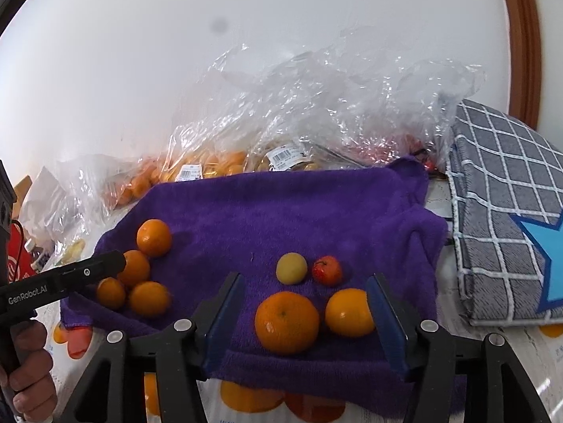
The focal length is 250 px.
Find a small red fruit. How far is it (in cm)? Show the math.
Pixel: (327, 270)
Endpoints: (321, 257), (333, 286)
Apparent size = sqrt((333 - 321)^2 + (286 - 257)^2) = 31 px
Physical size ≈ 2.3 cm
Depth = focal length * physical size / apparent size = 250 * 2.3 / 31 = 18.5 cm
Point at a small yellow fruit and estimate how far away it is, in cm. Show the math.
Pixel: (291, 267)
Endpoints: (275, 268), (307, 268)
Apparent size = 307 - 275 = 32 px
Physical size ≈ 2.5 cm
Depth = focal length * physical size / apparent size = 250 * 2.5 / 32 = 19.5 cm
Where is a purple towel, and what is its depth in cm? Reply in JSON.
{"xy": [285, 210], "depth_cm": 27.1}
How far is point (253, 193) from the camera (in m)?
0.29
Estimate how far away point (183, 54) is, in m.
0.33
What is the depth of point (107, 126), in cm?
40.3
